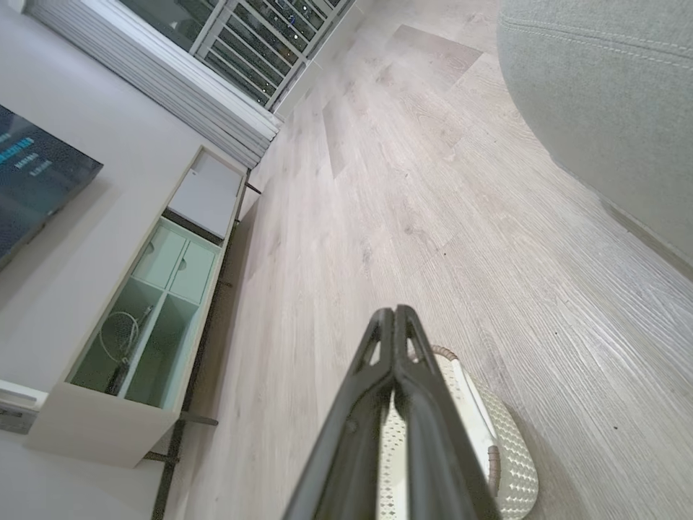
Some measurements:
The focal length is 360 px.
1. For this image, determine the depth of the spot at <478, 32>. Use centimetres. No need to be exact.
Somewhere near 125 centimetres.
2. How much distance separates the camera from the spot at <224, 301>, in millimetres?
Around 2181 millimetres.
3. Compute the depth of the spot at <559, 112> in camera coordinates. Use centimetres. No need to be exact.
31 centimetres or so.
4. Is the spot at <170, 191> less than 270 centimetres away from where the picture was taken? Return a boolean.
True
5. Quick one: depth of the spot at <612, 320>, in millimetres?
That's 455 millimetres.
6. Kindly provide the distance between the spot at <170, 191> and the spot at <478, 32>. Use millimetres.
Just about 1737 millimetres.
